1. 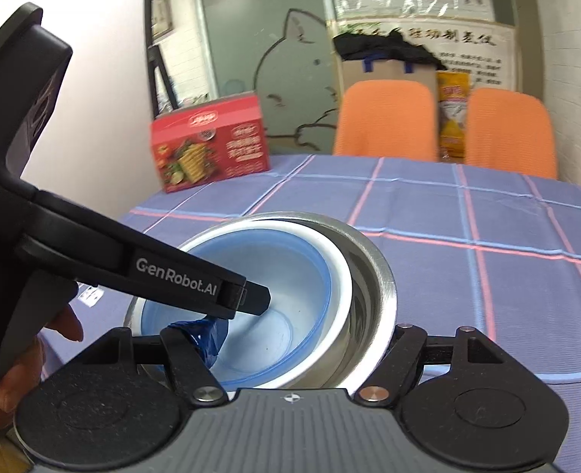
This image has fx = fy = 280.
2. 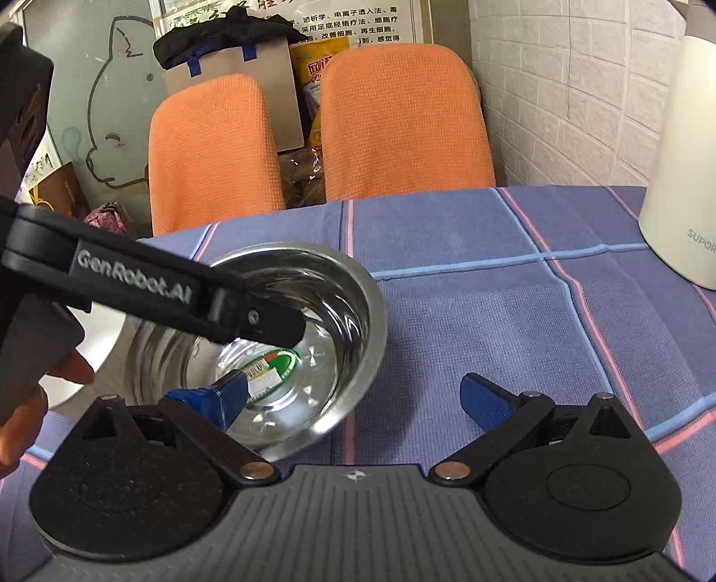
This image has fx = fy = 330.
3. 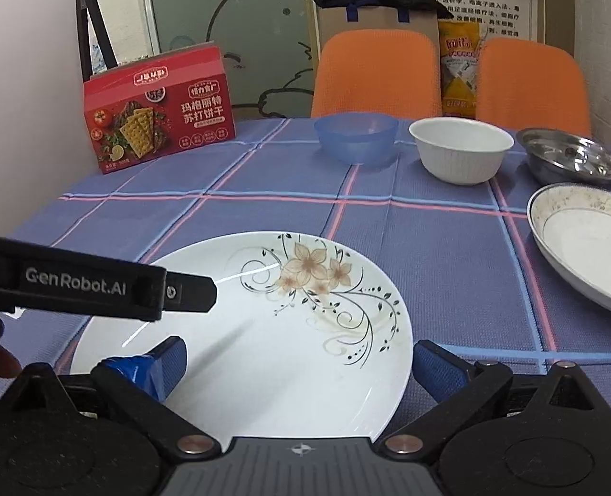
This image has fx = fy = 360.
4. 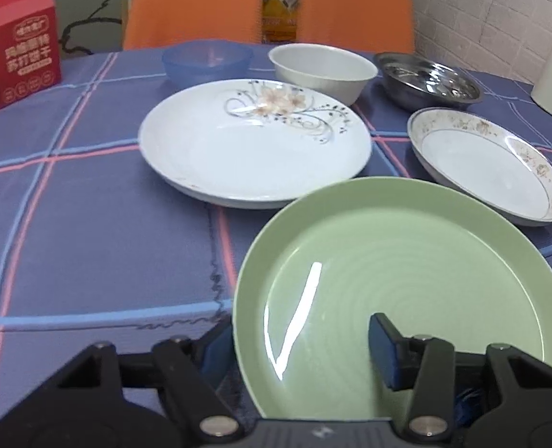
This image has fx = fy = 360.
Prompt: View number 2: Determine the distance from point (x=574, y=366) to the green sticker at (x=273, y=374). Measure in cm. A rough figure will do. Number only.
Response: 18

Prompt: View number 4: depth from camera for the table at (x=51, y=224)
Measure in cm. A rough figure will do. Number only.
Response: 22

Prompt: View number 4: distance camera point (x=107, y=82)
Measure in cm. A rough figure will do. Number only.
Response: 39

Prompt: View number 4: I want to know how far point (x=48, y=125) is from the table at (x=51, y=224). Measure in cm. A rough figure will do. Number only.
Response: 17

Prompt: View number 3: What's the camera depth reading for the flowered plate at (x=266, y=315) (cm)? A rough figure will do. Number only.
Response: 22

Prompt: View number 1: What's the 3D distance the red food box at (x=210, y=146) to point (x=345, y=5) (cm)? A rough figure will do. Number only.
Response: 121

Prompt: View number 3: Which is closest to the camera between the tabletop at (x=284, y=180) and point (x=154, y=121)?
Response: tabletop at (x=284, y=180)

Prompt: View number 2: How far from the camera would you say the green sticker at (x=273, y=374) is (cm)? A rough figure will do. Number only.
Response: 19

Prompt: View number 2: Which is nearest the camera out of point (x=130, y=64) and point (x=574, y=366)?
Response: point (x=574, y=366)

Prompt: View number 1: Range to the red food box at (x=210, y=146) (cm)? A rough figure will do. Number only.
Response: 53

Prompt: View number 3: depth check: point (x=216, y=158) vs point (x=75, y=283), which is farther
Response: point (x=216, y=158)

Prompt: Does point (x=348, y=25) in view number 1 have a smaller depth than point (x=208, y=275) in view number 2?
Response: no

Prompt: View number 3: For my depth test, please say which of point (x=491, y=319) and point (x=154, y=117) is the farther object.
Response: point (x=154, y=117)

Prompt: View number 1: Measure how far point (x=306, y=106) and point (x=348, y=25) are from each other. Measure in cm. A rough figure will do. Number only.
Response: 55

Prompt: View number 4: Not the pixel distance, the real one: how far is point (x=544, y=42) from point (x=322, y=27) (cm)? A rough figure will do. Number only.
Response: 61

